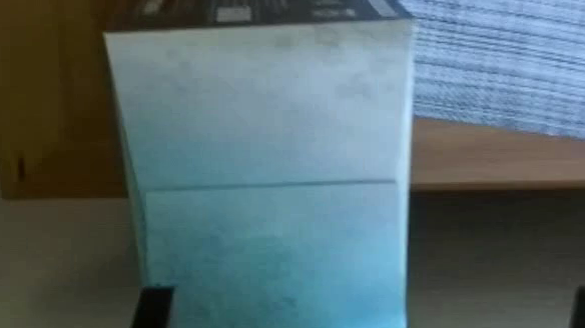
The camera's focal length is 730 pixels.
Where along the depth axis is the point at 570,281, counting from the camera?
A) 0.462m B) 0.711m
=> A)
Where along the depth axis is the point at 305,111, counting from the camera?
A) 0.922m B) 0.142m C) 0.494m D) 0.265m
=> D)
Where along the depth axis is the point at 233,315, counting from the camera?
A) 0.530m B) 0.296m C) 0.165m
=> B)
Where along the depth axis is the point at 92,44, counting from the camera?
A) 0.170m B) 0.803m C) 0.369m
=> C)
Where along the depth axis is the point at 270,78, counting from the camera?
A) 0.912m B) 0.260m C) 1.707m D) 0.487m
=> B)
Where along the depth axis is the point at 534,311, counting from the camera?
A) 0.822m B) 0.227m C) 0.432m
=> C)
